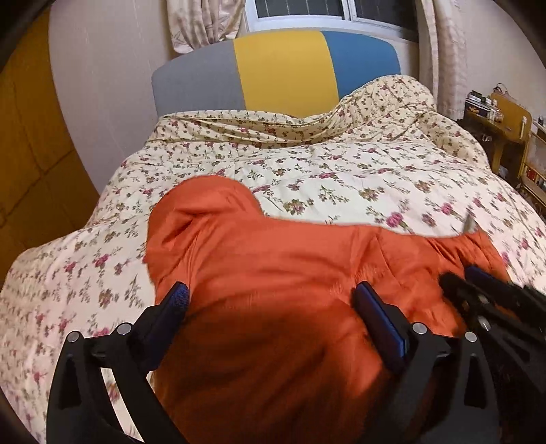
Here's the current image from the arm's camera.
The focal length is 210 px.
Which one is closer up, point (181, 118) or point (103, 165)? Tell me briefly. Pretty sure it's point (181, 118).
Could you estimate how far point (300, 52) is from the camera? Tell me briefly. It's roughly 625 mm from the lens.
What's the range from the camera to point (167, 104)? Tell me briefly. Estimated at 692 mm.
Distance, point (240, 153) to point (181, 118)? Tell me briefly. Looks like 299 mm.
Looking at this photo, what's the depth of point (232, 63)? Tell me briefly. Maybe 635 mm.
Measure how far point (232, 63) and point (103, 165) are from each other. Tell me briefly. Close to 1215 mm.
